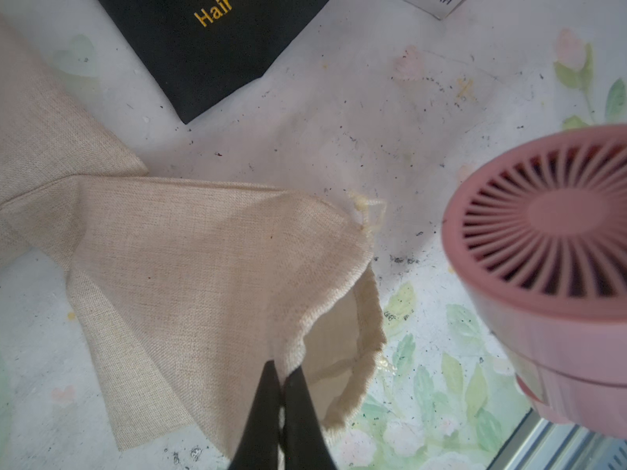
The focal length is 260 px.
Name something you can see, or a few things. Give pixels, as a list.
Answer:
- beige pouch [182, 264]

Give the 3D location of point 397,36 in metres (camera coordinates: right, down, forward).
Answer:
(0.082, -0.186, 0.269)

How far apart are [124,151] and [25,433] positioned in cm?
22.2

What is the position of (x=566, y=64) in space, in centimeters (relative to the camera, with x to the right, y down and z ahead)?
(28.2, -18.1, 32.6)

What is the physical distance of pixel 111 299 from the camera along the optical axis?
0.15 meters

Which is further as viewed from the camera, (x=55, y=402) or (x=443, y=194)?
(x=443, y=194)

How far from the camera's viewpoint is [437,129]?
283mm

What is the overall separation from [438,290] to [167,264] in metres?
0.25

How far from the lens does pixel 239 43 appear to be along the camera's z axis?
0.22m

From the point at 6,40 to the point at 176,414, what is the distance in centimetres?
27.1

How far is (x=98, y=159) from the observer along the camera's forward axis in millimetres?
161

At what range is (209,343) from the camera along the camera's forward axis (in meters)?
0.13

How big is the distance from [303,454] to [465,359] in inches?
11.50

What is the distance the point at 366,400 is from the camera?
0.869ft

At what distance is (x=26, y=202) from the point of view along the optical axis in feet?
0.47

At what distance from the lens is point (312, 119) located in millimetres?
247

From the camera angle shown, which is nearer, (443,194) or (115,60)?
(115,60)
